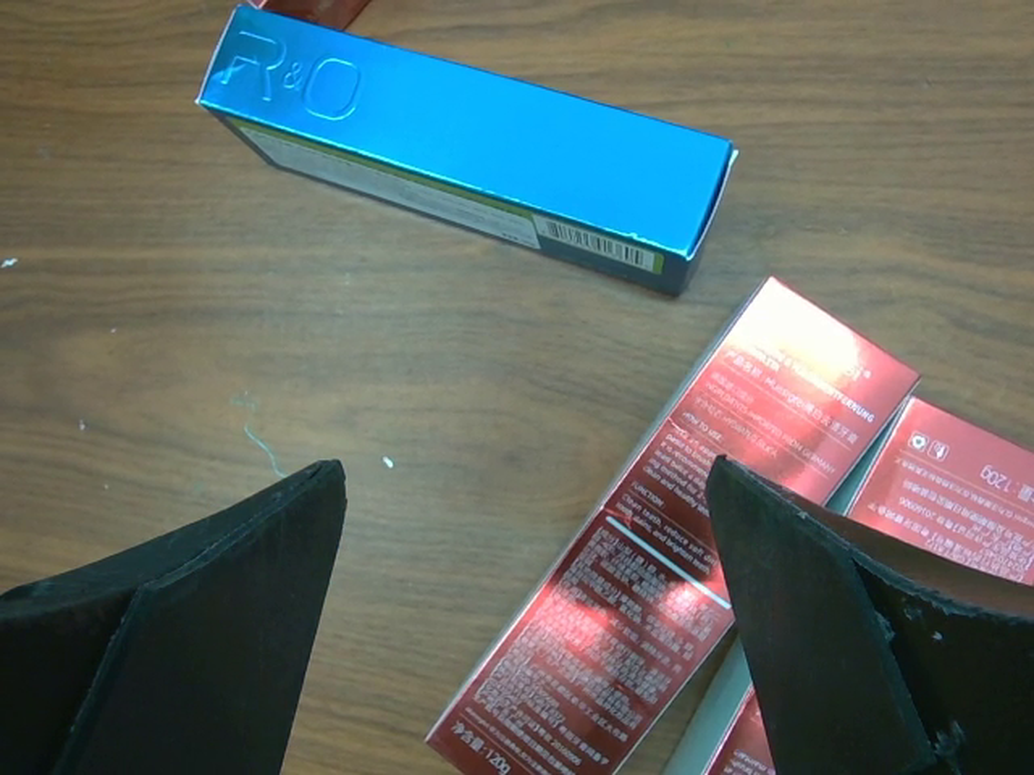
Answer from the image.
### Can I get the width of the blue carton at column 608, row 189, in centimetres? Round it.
6 centimetres

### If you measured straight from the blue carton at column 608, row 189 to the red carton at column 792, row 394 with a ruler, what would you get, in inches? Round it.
3 inches

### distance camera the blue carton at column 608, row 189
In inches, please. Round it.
8 inches

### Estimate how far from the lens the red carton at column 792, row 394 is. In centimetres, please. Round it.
20 centimetres

